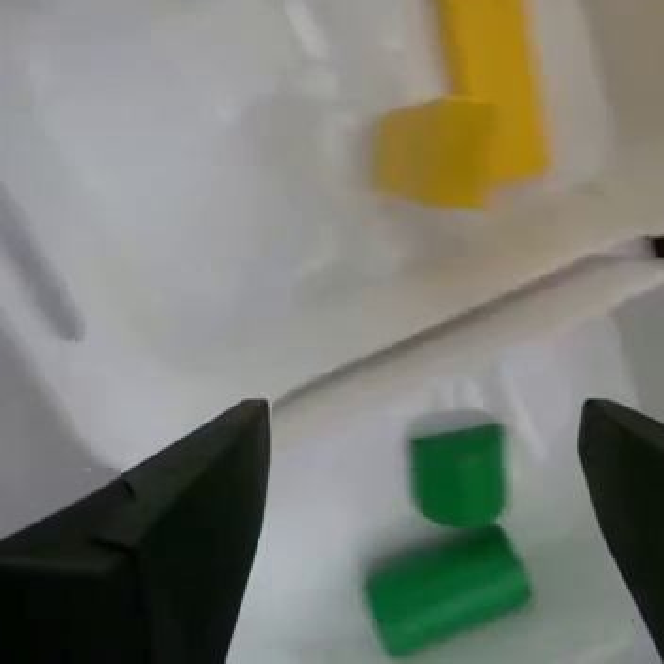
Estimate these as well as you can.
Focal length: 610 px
[request] Distance check: which is farther from the gripper's fingertips, the green block at pixel (461, 455) or the green cylinder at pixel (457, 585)?
[reply] the green cylinder
[request] the spot where the green cylinder at pixel (457, 585) is: what camera-relative move (left/right, up/down, forward/back) gets the yellow block at pixel (506, 57) there? (in cm)
[reply] left 0.9 cm, down 18.9 cm and forward 4.2 cm
